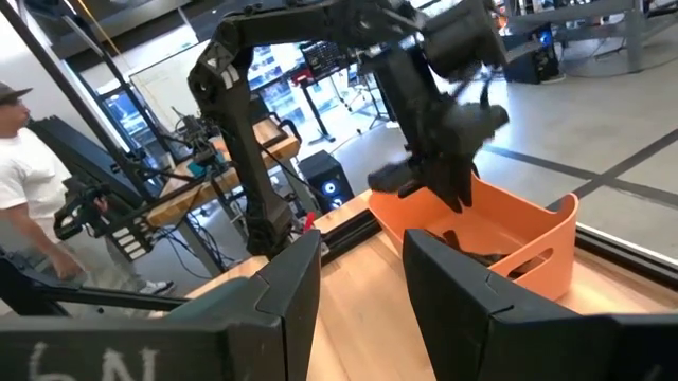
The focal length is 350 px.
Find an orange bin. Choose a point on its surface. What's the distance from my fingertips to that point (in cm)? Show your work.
Where the fingertips would meet: pixel (370, 246), depth ≈ 10.9 cm
Orange bin: pixel (504, 225), depth ≈ 52.8 cm
Ahead = object depth − fingertip depth = 52.8 − 10.9 = 41.9 cm
Right of the fingertips ≈ 24.9 cm
Down from the fingertips ≈ 4.1 cm
Straight-line distance = √(ahead² + right² + down²) = √(41.9² + 24.9² + 4.1²) = 48.9 cm
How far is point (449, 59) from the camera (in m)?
0.343
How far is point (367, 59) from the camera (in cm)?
38.8
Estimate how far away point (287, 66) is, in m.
4.079
